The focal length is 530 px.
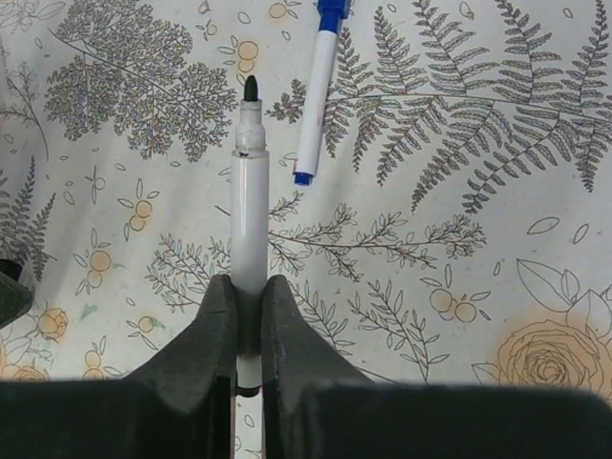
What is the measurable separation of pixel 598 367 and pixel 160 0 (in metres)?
0.266

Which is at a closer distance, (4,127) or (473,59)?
(473,59)

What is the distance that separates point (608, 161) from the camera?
0.706 feet

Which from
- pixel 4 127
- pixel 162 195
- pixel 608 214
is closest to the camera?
pixel 608 214

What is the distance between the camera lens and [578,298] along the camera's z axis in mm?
213

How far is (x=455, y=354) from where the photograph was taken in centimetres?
22.1

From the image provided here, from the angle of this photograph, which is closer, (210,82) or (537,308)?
(537,308)

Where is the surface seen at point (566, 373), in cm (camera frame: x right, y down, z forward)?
(9.9, 5.5, 21.1)

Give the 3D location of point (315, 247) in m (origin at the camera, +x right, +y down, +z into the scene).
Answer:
(0.004, 0.008, 0.240)

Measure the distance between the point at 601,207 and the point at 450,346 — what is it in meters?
0.080

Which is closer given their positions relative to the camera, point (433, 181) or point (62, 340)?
point (433, 181)

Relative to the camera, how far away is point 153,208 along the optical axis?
0.860ft

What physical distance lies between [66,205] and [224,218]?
0.095 meters

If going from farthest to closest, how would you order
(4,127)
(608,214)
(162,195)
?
(4,127), (162,195), (608,214)

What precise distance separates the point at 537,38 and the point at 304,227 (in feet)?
0.413

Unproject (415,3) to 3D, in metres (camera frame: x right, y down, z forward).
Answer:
(0.049, -0.103, 0.241)

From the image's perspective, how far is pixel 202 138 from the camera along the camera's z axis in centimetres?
25.9

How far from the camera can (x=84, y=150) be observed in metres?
0.276

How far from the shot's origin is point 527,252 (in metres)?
0.219

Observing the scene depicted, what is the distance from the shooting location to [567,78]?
22.2cm

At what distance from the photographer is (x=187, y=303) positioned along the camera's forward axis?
25.2cm

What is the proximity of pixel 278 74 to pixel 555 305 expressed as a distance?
0.157m

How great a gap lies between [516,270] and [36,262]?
0.787 feet
